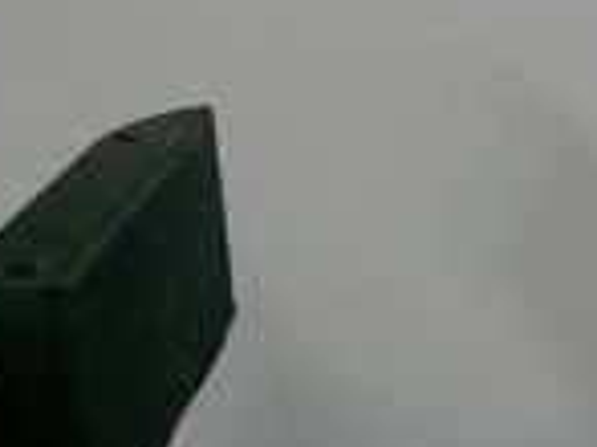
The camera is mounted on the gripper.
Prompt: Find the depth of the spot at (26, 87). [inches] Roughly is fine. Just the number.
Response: 8

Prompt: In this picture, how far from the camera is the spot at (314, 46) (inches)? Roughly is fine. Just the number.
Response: 7

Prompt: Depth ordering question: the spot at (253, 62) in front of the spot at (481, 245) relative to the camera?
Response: Nope.

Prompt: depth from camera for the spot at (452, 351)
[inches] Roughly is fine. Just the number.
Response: 6

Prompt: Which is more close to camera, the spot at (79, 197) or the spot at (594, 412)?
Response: spot at (79, 197)

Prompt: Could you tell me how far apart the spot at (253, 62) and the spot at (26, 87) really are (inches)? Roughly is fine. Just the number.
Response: 2

